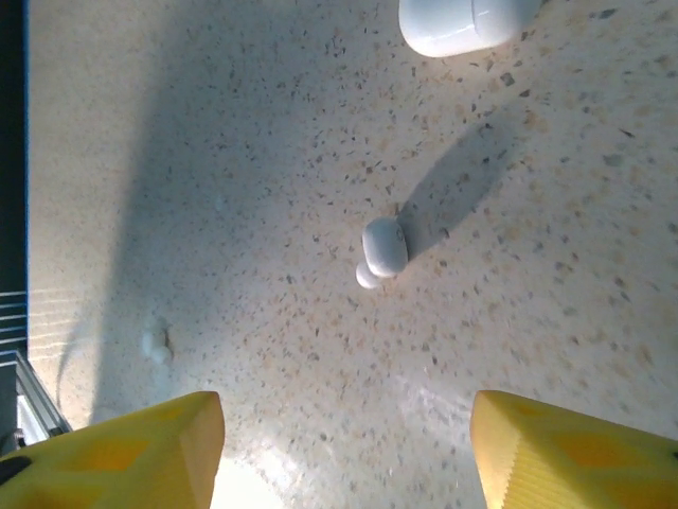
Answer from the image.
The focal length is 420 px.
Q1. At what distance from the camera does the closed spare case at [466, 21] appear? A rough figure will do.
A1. The depth is 0.12 m.

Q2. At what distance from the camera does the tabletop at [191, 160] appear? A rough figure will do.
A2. The depth is 0.26 m.

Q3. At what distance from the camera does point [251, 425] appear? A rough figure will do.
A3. The depth is 0.23 m.

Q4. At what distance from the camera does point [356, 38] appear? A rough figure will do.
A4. The depth is 0.17 m.

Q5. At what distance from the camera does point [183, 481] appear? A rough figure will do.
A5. The depth is 0.07 m.

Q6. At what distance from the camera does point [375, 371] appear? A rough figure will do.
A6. The depth is 0.17 m.

